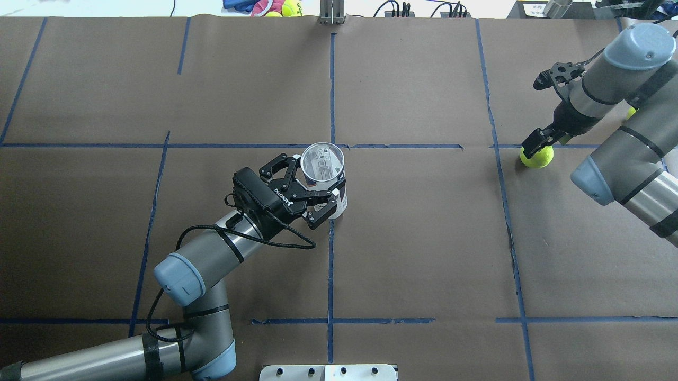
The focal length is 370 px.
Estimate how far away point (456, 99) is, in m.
0.943
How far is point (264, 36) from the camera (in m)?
1.018
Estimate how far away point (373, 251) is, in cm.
81.0
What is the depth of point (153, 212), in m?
0.830
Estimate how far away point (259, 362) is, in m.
0.728
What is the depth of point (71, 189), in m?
0.853
